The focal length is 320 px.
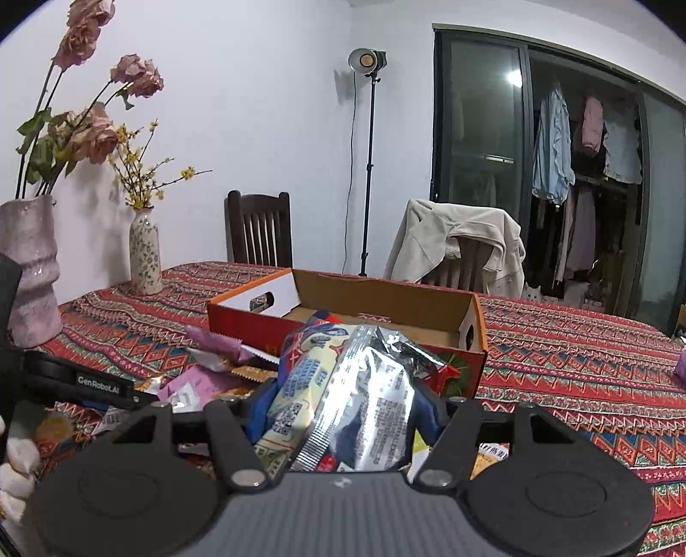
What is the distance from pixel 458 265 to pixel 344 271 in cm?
93.0

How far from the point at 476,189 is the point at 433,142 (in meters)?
0.438

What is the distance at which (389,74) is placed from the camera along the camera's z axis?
65.07 inches

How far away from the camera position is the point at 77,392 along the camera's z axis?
14.4 centimetres

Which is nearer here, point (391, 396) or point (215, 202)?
point (391, 396)

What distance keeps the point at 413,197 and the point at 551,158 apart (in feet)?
4.387

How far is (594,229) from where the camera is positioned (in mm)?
2567

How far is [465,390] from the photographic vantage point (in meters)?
0.295

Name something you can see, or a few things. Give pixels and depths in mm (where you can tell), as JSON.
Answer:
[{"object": "lamp stand", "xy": [369, 172], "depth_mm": 1843}, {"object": "dark wooden chair", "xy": [260, 232], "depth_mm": 1182}, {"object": "pink vase", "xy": [30, 270]}, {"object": "open box", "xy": [386, 296], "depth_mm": 529}, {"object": "beige jacket", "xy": [455, 240], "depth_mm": 1239}]

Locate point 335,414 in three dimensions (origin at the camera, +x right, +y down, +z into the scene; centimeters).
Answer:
(-0.3, 3.7, 10.7)

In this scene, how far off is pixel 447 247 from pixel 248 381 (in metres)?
1.134

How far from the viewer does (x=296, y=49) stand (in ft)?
3.787

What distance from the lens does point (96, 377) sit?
0.510 feet

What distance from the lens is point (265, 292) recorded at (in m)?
0.496

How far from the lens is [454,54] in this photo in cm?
159.7

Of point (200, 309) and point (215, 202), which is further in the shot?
point (215, 202)

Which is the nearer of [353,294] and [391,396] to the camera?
[391,396]

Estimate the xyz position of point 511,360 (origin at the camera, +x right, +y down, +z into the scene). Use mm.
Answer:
(244, 75, 415)
